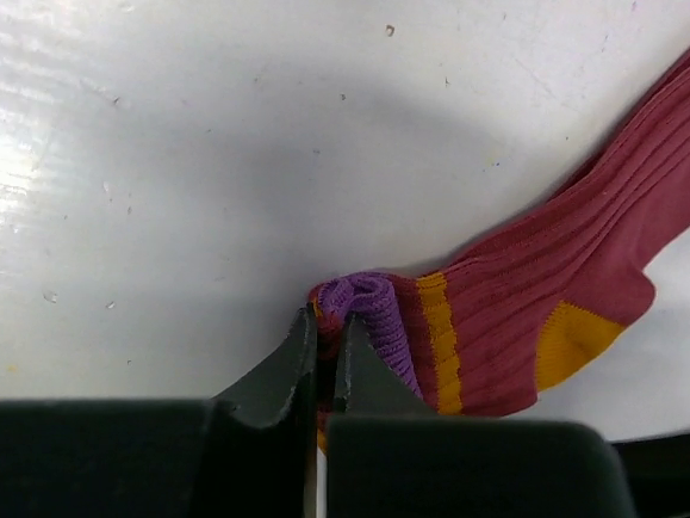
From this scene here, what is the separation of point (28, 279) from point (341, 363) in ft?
0.282

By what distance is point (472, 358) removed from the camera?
7.23 inches

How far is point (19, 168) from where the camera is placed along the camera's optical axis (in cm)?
11.2

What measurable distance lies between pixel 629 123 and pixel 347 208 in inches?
4.59

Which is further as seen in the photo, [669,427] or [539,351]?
[669,427]

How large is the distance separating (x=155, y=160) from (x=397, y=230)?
0.079 metres

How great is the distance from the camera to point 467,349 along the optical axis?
18.1 centimetres

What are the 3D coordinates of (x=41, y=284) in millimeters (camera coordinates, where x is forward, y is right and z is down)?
(123, -80, 7)

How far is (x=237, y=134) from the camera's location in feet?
0.420

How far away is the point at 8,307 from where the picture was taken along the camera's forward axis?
122mm

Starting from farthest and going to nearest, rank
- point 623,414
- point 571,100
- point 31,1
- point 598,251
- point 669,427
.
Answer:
point 669,427, point 623,414, point 598,251, point 571,100, point 31,1

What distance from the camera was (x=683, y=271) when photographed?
9.38 inches

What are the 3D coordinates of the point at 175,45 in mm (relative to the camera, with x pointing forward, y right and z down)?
(114, -41, -52)

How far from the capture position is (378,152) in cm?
14.6

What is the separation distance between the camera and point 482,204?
169 mm

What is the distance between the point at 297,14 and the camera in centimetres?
12.2

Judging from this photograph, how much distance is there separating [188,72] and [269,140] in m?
0.027

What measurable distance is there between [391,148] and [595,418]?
213 millimetres

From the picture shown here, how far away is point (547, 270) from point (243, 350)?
4.74 inches

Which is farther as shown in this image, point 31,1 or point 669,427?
point 669,427

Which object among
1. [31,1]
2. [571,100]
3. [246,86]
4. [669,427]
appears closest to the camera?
[31,1]

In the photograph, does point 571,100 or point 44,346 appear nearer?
point 44,346

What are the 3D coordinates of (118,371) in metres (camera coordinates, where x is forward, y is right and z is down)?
(0.141, -0.068, 0.034)
